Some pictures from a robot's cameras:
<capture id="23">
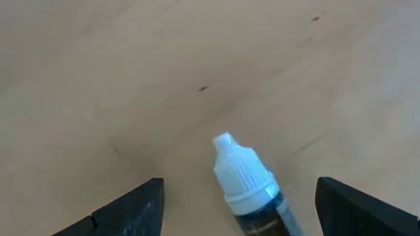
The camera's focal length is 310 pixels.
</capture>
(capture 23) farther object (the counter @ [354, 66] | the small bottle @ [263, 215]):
The counter.
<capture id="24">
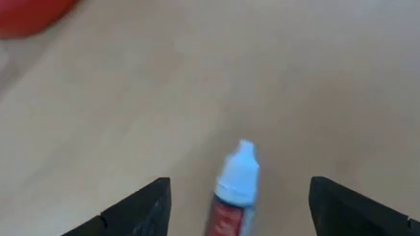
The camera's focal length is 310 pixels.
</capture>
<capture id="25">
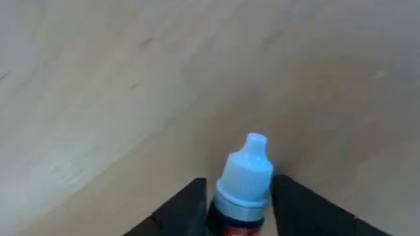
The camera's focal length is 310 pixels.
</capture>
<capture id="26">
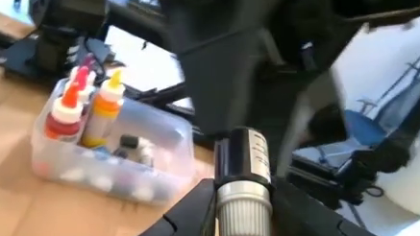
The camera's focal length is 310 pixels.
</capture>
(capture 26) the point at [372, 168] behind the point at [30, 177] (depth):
0.270 meters.
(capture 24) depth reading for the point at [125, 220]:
0.071 meters.
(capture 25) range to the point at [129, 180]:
0.128 meters.
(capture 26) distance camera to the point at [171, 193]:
0.376 meters.
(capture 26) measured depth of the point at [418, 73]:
3.309 meters.
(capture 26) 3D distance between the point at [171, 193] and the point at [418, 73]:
3.722 meters.
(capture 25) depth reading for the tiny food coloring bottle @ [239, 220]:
0.096 meters.
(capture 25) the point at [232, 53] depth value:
0.107 meters.
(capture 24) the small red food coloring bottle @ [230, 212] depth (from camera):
0.142 meters.
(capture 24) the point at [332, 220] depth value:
0.087 meters.
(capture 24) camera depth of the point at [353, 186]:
0.140 meters.
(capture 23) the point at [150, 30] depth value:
0.122 meters.
